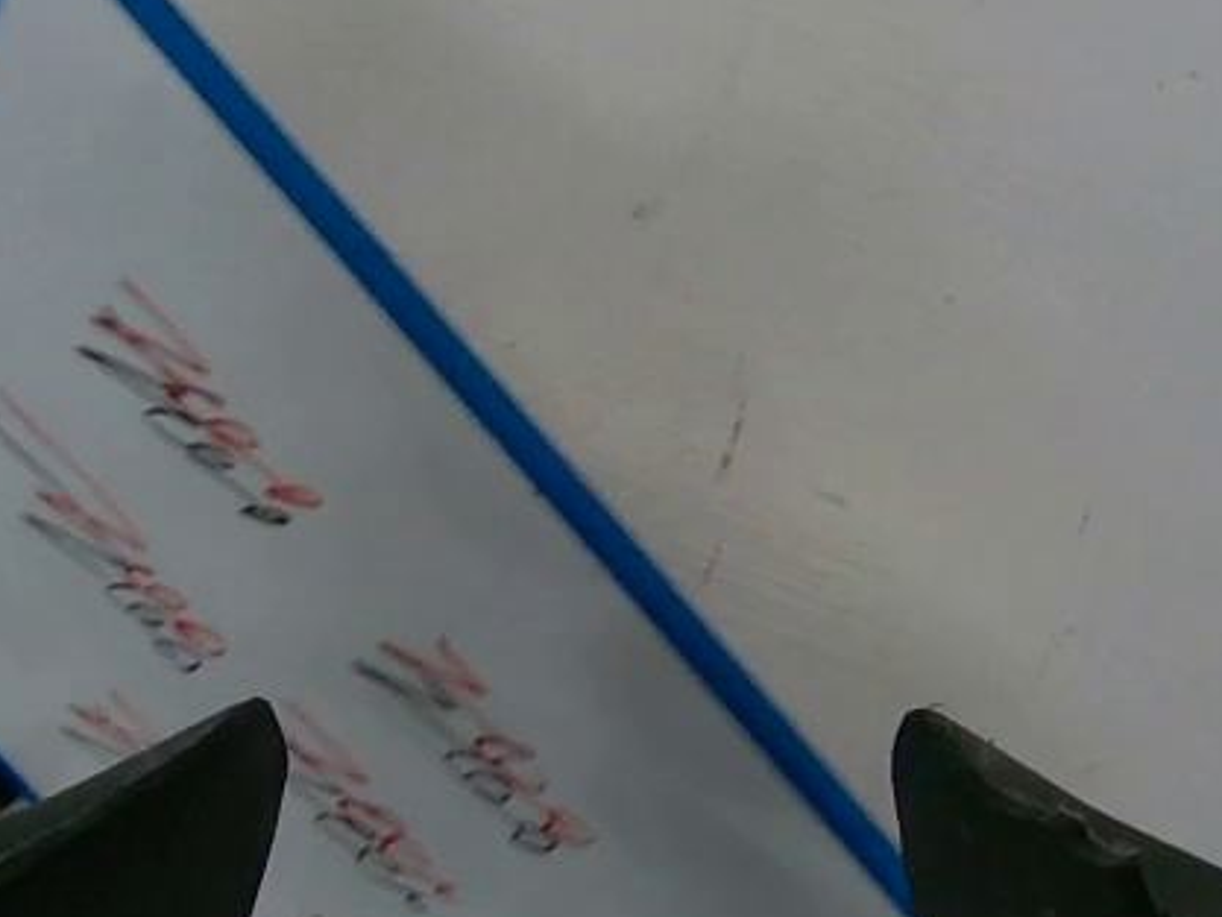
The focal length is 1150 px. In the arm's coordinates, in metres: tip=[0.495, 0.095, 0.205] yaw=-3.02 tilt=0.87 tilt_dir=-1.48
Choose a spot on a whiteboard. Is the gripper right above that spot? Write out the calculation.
Whiteboard: at (168, 467)
Where the gripper would land: (588, 696)
Offset right in the picture ~ -0.081 m
Offset up in the picture ~ 0.041 m
Picture right, in the arm's axes = (cos(yaw), sin(yaw)) = (cos(-3.02), sin(-3.02)) = (-0.993, -0.121)
Picture up, in the arm's axes = (-sin(yaw), cos(yaw)) = (0.121, -0.993)
Move = offset right * picture right + offset up * picture up = -0.081 * (-0.993, -0.121) + 0.041 * (0.121, -0.993) = (0.085, -0.031) m
Target = tip + move = (0.495, 0.095) + (0.085, -0.031) = (0.580, 0.064) m
Length of the move = sqrt(0.085**2 + (-0.031)**2) = 0.090 m
Lined up (within 0.02 m)? 0.090 >= 0.02, so no
